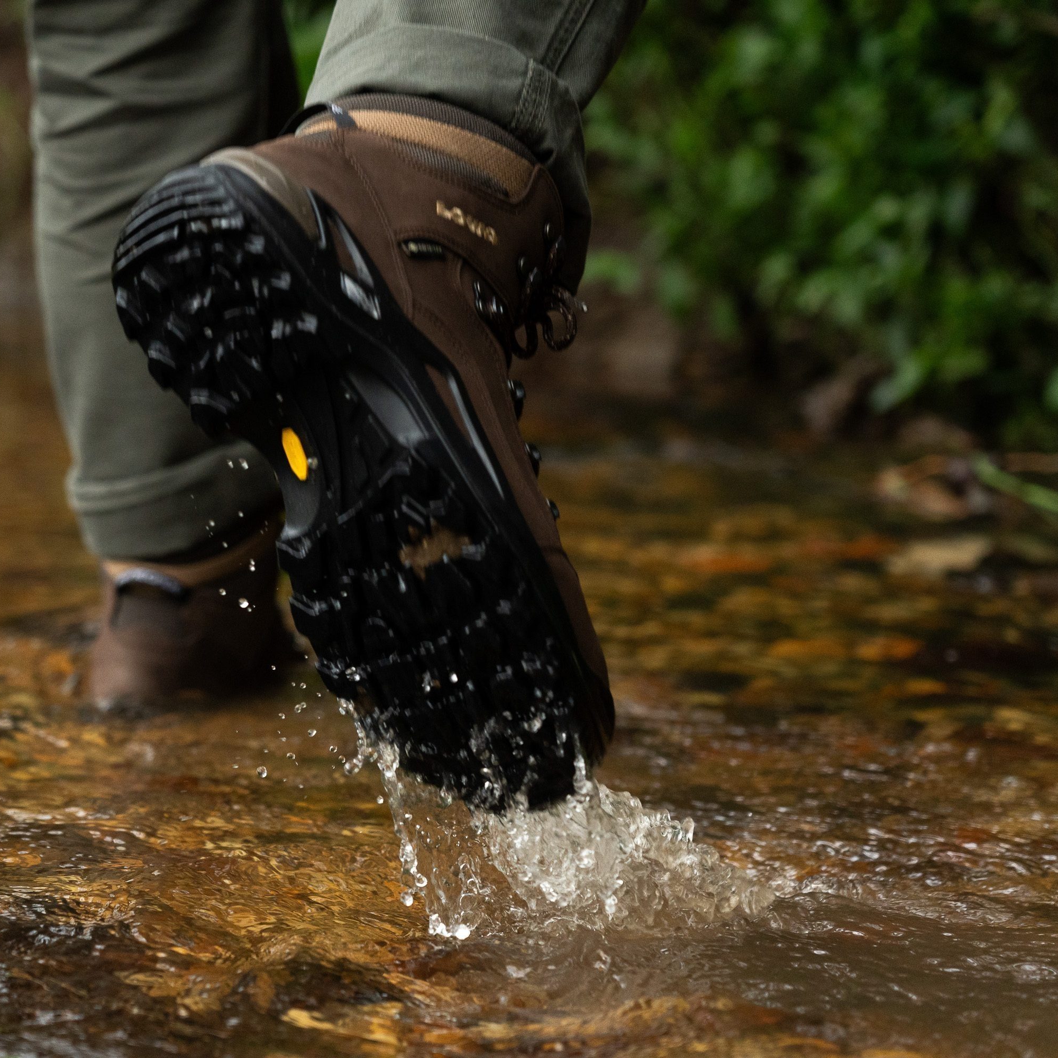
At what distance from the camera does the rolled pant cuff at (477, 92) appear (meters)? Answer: 0.980 meters
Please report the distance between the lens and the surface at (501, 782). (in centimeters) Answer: 95.9 centimeters
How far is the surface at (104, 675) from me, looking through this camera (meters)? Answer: 1.233 meters
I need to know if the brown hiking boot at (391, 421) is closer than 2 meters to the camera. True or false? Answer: True
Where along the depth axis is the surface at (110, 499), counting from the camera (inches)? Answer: 48.1 inches
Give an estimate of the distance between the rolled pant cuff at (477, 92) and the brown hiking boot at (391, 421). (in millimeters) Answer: 155 millimeters
